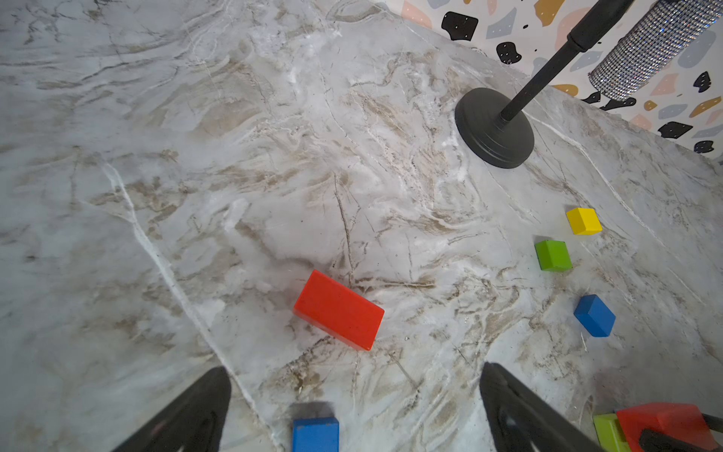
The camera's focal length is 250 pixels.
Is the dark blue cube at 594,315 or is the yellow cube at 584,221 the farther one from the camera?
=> The yellow cube
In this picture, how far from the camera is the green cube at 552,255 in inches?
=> 11.0 in
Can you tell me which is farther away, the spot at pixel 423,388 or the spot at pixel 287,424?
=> The spot at pixel 423,388
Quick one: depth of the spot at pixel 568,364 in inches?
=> 10.1 in
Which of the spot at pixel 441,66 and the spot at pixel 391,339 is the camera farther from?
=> The spot at pixel 441,66
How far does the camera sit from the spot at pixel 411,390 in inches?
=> 8.1 in
